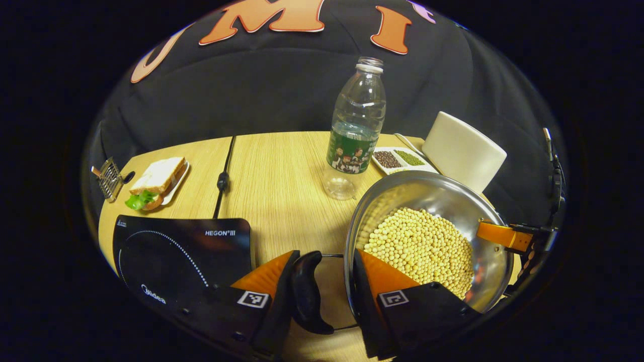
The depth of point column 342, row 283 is 6 inches.
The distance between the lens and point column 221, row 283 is 4 inches.
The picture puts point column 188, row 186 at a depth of 9 inches.
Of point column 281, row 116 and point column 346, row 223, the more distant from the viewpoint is point column 281, row 116.
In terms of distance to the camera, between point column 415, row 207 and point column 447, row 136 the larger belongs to point column 447, row 136.
